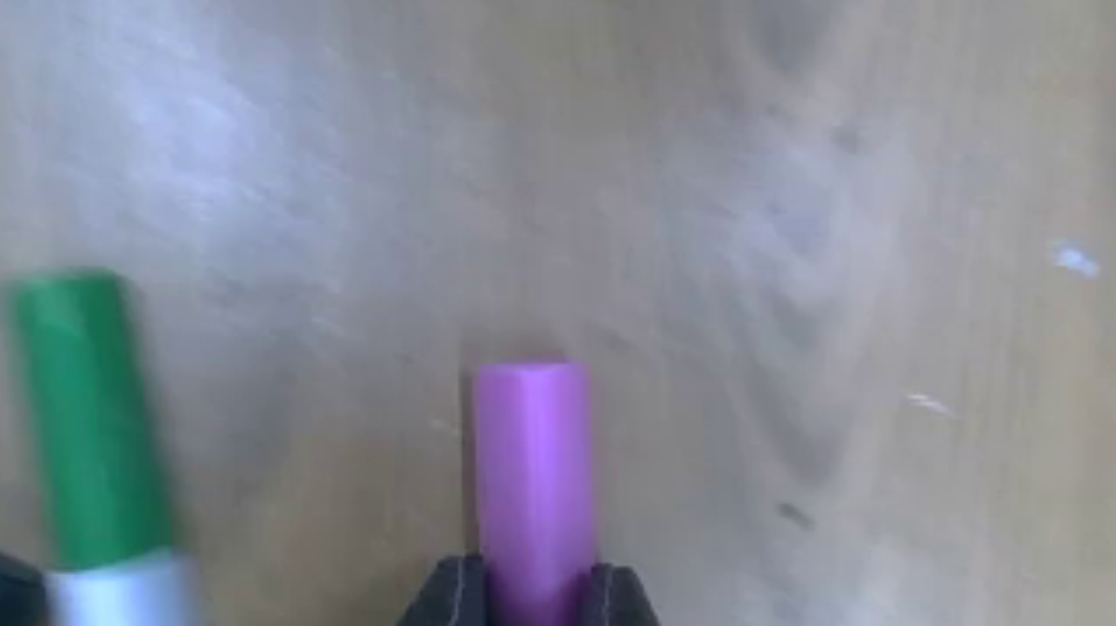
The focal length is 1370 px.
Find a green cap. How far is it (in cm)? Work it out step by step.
Position in the image: (75, 354)
Edges: (61, 274), (120, 562)
Span in pixels = √((120 - 61)² + (562 - 274)²) = 294 px
Actual span ≈ 3.0 cm
Distance from the camera = focal length × actual span / span in pixels = 1370 × 3.0 / 294 = 14.0 cm
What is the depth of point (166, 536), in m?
0.144
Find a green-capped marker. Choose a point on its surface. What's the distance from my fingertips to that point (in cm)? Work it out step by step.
Where the fingertips would meet: at (541, 595), depth ≈ 14.9 cm
Green-capped marker: at (127, 613), depth ≈ 13.8 cm
Forward = object depth - fingertip depth = 13.8 - 14.9 = -1.1 cm
Right of the fingertips ≈ -4.1 cm
Down from the fingertips ≈ 0.1 cm
Distance = √(forward² + right² + down²) = √((-1.1)² + (-4.1)² + 0.1²) = 4.2 cm
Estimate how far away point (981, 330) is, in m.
0.163
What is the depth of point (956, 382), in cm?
16.3
